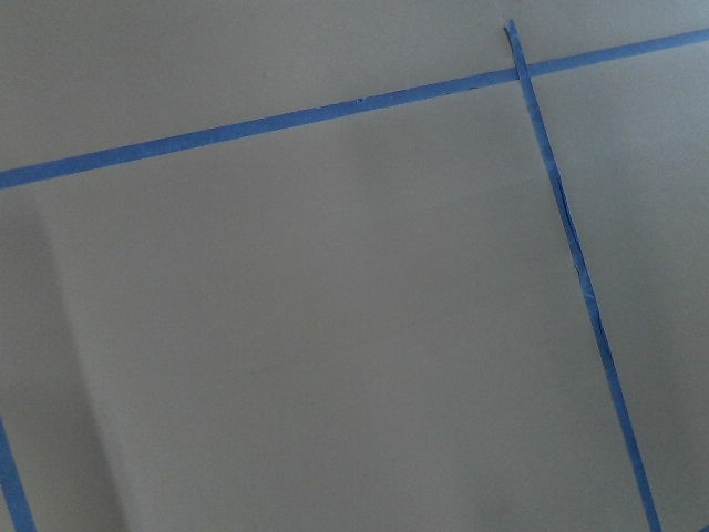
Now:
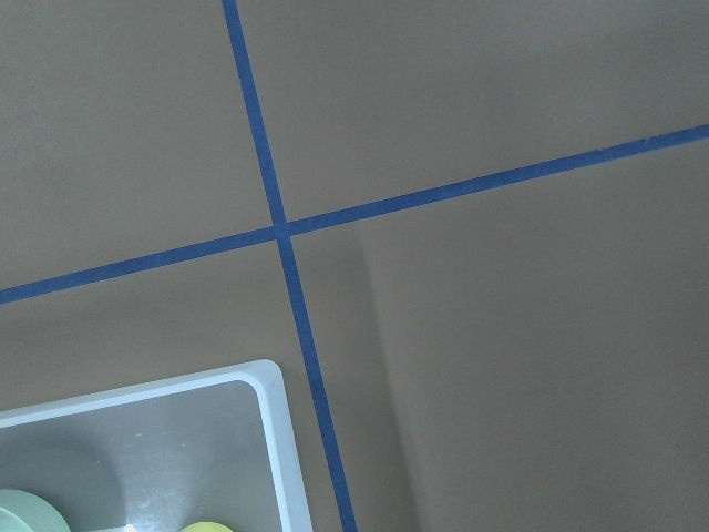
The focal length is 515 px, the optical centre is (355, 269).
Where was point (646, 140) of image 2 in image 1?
[364, 99]
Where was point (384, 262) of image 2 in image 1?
[71, 232]
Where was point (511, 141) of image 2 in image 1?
[221, 94]
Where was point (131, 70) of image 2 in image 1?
out of view
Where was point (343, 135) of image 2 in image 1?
[10, 80]
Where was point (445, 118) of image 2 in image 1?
[142, 65]
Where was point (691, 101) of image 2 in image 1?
[405, 63]
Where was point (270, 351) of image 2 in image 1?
out of view
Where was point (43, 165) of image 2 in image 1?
out of view
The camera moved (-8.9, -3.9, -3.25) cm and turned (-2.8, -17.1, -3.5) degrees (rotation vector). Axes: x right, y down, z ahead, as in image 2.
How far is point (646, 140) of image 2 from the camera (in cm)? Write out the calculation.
Same point in image 1: (364, 99)
Lens distortion: small
With the camera's turn undone = (364, 99) rotated by (2.8, 17.1, 3.5) degrees = (537, 66)
Parallax in x = 537 - 646 = -109 px
Pixels from centre = 537 - 355 = 182 px
Depth = (focal length * move right - pixels from centre * move ahead) / parallax = (515 * (-8.9) - 182 * (-3.25)) / (-109) = (-4583.5 - (-591.5)) / (-109) = -3992 / (-109) = 36.6 cm
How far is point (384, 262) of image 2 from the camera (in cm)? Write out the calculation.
Same point in image 1: (71, 232)
Lens distortion: small
With the camera's turn undone = (71, 232) rotated by (2.8, 17.1, 3.5) degrees = (250, 201)
Parallax in x = 250 - 384 = -134 px
Pixels from centre = 250 - 355 = -105 px
Depth = (focal length * move right - pixels from centre * move ahead) / parallax = (515 * (-8.9) - (-105) * (-3.25)) / (-134) = (-4583.5 - 341.25) / (-134) = -4924.75 / (-134) = 36.8 cm
